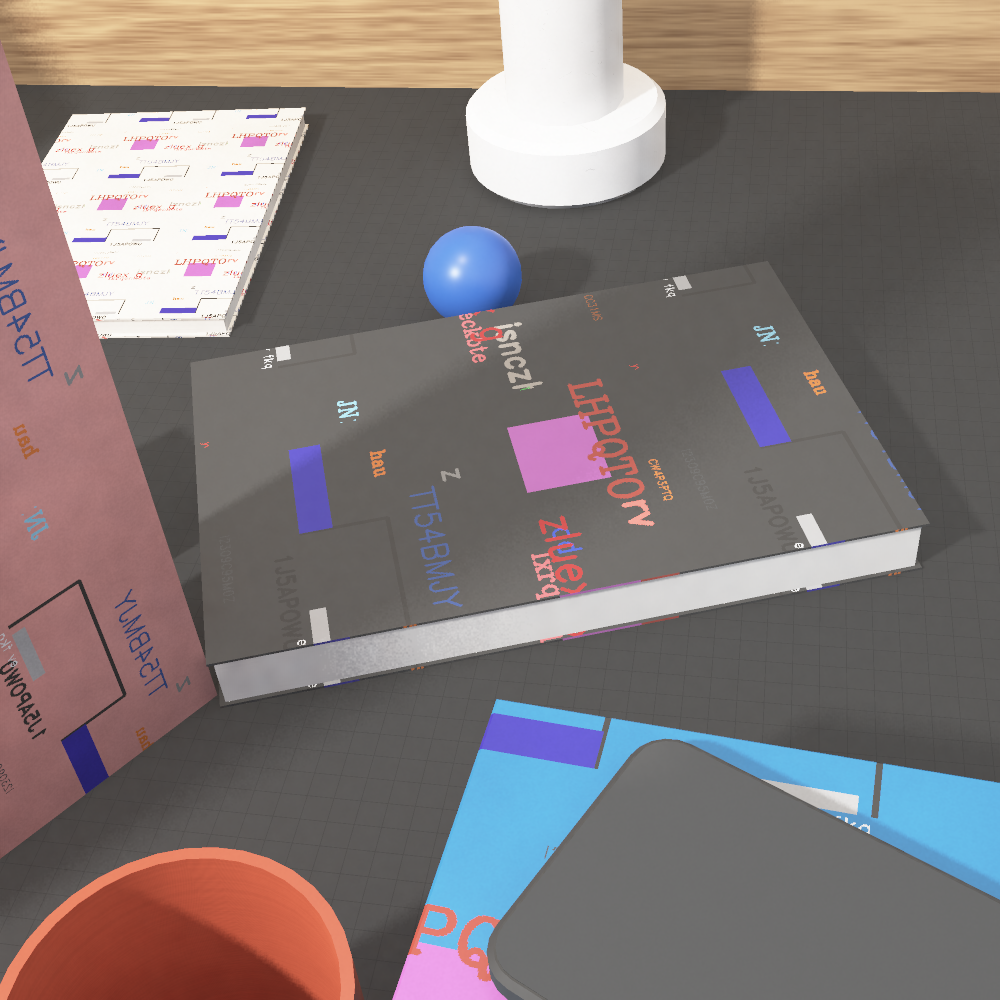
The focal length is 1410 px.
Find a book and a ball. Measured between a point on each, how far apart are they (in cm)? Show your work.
Book: at (170, 212), depth ≈ 69.2 cm
Ball: at (471, 272), depth ≈ 59.1 cm
Offset in the image plane ≈ 15.6 cm
Depth offset = 69.2 - 59.1 = 10.1 cm
Total distance = sqrt(offset in the image plane^2 + depth offset^2) = sqrt(15.6^2 + 10.1^2) = 18.6 cm
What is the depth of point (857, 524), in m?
0.48
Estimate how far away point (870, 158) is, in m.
0.70
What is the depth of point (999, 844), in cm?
31.2
